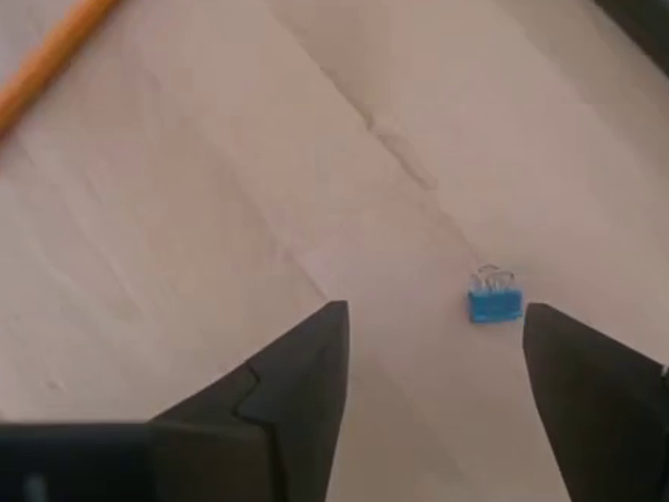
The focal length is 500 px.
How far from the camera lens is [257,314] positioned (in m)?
0.15

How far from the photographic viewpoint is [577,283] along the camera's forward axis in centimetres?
15.2

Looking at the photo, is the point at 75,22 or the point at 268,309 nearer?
the point at 268,309

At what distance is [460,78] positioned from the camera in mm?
170

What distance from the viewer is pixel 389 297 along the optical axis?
15.4 cm

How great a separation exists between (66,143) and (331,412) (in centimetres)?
13.3

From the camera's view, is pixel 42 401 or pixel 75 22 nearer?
pixel 42 401

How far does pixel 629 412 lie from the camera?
0.204ft

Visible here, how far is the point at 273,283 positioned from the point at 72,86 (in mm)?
95

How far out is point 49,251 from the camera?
0.528ft

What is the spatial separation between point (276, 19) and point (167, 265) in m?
0.09

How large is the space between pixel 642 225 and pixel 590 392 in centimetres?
10.8

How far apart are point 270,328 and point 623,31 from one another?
0.17 m

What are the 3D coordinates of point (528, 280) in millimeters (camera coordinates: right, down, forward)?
(62, 10, 153)

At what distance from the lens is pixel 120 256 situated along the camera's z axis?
0.525 feet

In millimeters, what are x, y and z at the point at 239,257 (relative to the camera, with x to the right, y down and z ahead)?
(-29, 2, 158)

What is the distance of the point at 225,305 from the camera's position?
0.15 meters

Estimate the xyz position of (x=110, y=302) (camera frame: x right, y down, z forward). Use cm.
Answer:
(-6.7, 1.6, 15.7)

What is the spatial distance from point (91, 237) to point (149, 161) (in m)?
0.03

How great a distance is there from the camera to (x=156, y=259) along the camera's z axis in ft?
0.52
